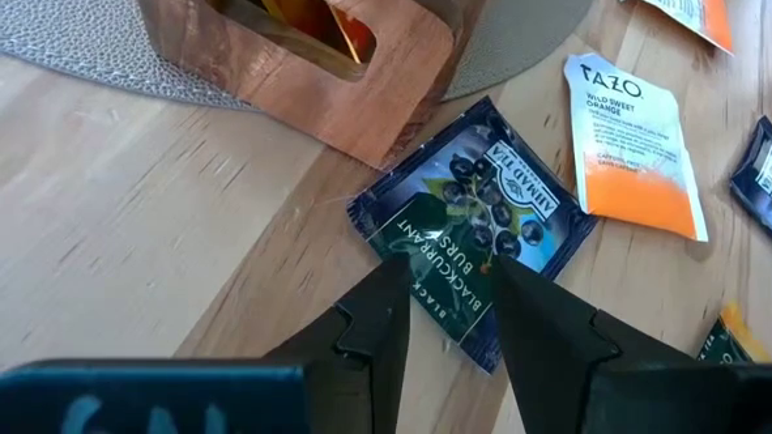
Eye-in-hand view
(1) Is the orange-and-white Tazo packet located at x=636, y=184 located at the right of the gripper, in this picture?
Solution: yes
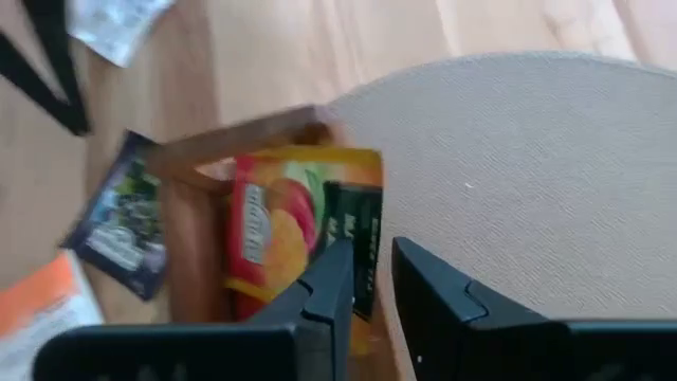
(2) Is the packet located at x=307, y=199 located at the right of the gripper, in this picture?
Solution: no
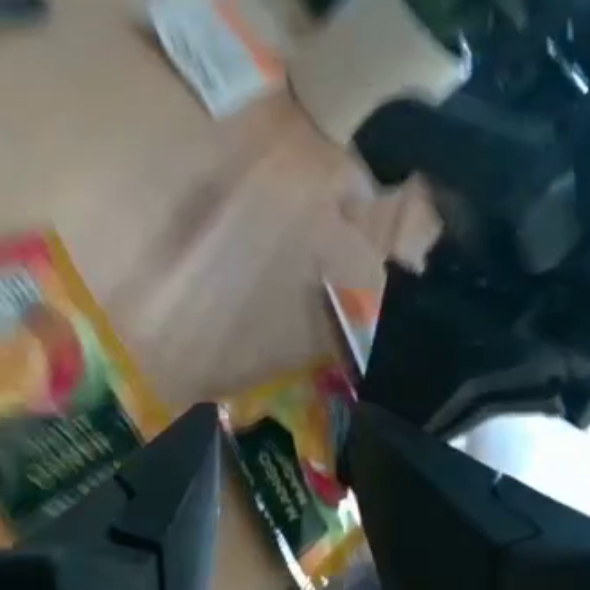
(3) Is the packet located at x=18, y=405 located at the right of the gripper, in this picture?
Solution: no
